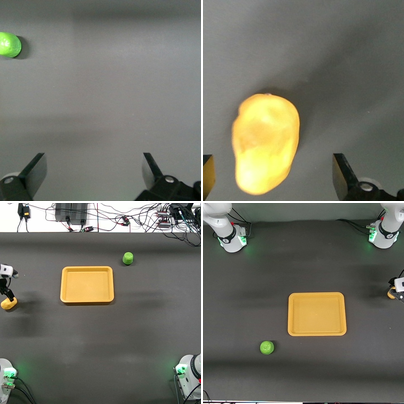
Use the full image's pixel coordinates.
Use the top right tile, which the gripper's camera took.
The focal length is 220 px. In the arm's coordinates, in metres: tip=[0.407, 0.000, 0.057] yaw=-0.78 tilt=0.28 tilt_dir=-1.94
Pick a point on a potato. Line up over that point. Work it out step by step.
Potato: at (267, 142)
Going straight down, the gripper lands at: (272, 154)
Gap right in the image ≈ -0.005 m
Gap up in the image ≈ 0.011 m
Image right, in the arm's axes = (cos(yaw), sin(yaw)) = (cos(-0.78), sin(-0.78)) = (0.711, -0.703)
Image up, in the arm's axes = (-sin(yaw), cos(yaw)) = (0.703, 0.711)
Move = gap right * image right + gap up * image up = -0.005 * (0.711, -0.703) + 0.011 * (0.703, 0.711) = (0.004, 0.011) m
Target = tip + move = (0.407, 0.000) + (0.004, 0.011) = (0.411, 0.011) m
Distance to move = sqrt(0.004^2 + 0.011^2) = 0.012 m
Lined up to begin with (within 0.02 m)? 0.012 < 0.02, so yes
